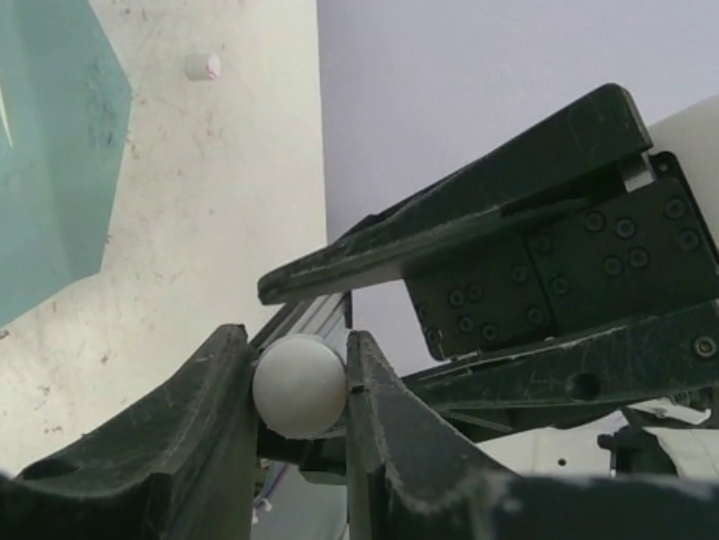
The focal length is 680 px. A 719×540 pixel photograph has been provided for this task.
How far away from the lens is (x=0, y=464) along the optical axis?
1.217 feet

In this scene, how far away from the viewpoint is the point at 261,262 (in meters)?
0.677

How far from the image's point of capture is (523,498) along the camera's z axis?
33 mm

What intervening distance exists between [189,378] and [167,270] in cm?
42.6

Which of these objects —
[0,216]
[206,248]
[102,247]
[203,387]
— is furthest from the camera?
[206,248]

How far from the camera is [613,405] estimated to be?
206 mm

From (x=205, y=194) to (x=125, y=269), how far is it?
0.118 metres

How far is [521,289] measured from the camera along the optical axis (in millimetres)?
218

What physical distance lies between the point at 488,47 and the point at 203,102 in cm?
37.6

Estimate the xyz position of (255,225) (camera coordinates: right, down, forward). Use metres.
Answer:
(-0.103, -0.044, 0.657)

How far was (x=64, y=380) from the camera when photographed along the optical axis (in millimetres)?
416

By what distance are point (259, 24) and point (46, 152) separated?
30.8 centimetres

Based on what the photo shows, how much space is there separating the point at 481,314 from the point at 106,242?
30.5 cm

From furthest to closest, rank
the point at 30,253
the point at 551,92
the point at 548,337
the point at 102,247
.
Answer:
1. the point at 551,92
2. the point at 102,247
3. the point at 30,253
4. the point at 548,337

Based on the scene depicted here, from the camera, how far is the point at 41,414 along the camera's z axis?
0.399 metres

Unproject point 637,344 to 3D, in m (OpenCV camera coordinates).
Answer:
(0.078, 0.021, 0.193)

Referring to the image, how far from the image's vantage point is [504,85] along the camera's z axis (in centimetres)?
78.5

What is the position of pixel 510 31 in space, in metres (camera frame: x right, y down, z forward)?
(0.168, -0.265, 0.760)

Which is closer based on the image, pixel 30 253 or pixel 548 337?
pixel 548 337

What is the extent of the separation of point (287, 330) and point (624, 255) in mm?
589

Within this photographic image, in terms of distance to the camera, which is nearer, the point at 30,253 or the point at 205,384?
the point at 205,384

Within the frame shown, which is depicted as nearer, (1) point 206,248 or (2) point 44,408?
(2) point 44,408

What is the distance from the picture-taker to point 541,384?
191 millimetres
